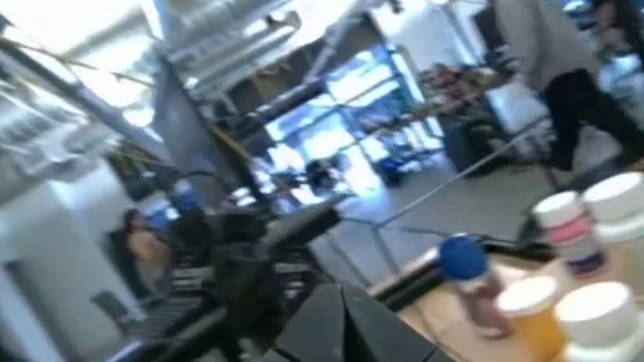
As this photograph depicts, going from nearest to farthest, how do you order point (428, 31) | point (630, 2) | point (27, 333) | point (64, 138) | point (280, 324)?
point (280, 324) < point (630, 2) < point (27, 333) < point (64, 138) < point (428, 31)

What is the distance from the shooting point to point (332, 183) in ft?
16.71

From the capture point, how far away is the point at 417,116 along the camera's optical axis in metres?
5.15

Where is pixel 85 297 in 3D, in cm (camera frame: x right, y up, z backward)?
(-223.3, -110.4, -456.1)

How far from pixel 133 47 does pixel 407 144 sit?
277.3 centimetres

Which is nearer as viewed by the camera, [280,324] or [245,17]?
[280,324]

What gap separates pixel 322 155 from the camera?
16.724ft

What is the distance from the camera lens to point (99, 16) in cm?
412.8

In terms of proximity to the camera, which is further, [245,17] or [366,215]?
[245,17]

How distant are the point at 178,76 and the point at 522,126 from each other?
13.256 ft

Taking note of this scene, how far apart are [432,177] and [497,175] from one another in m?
0.69

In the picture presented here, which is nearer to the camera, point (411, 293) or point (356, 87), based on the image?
point (411, 293)

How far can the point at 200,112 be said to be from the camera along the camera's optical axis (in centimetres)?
131.2

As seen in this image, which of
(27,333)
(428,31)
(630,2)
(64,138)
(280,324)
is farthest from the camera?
(428,31)

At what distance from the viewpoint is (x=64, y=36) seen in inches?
160.65

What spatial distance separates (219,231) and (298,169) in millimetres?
4421

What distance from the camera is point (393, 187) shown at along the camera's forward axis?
476.9 centimetres

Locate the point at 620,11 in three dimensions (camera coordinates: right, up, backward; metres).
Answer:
(2.272, 1.286, -4.043)

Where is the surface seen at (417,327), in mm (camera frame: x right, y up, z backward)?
(131, -204, -692)

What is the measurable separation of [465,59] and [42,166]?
4193mm

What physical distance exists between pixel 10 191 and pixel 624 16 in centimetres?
539.9

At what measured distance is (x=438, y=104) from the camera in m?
5.05

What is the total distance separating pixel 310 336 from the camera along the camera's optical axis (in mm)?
78
